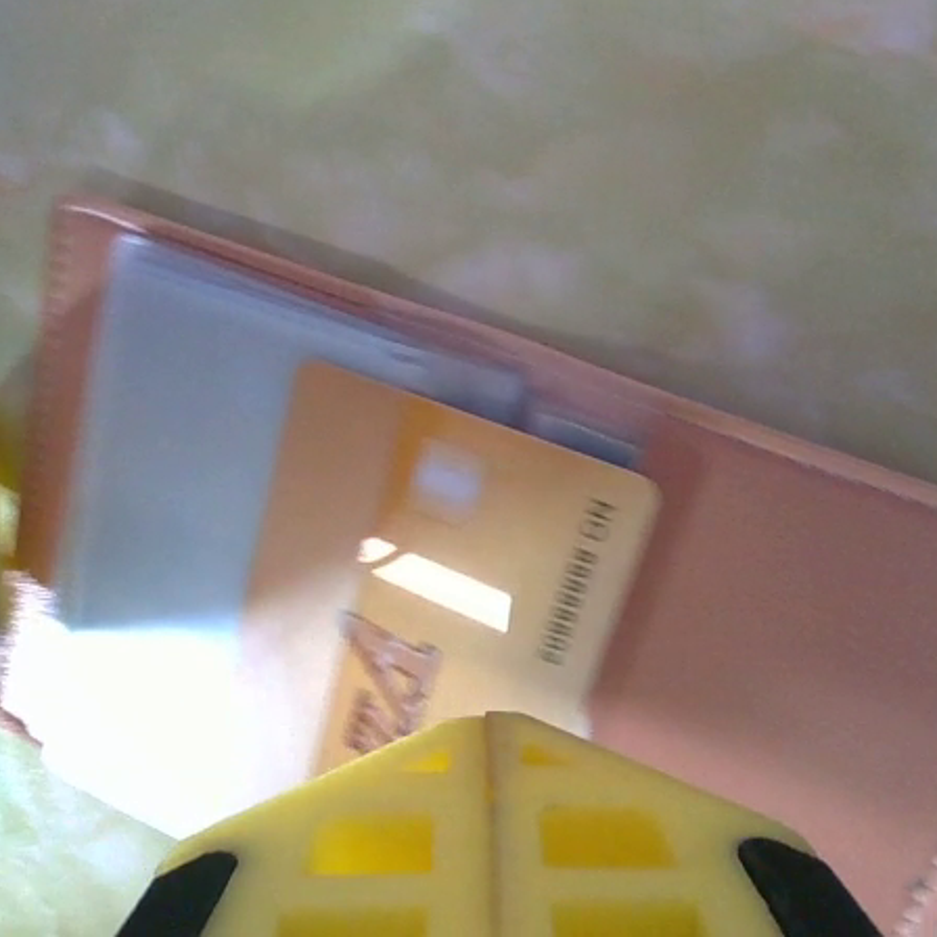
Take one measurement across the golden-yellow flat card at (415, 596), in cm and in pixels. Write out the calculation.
Physical span ≈ 5.7 cm
Edges: (261, 546), (599, 657)
Span in the image = √((599 - 261)² + (657 - 546)²) = 356 px
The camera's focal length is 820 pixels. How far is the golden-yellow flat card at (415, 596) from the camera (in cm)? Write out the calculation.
Depth = focal length · physical span / span in the image = 820 · 5.7 / 356 = 13.1 cm
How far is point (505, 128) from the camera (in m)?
0.114
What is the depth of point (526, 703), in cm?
12.3
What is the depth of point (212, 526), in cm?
13.8
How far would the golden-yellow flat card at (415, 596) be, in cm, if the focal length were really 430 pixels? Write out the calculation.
Depth = focal length · physical span / span in the image = 430 · 5.7 / 356 = 6.9 cm
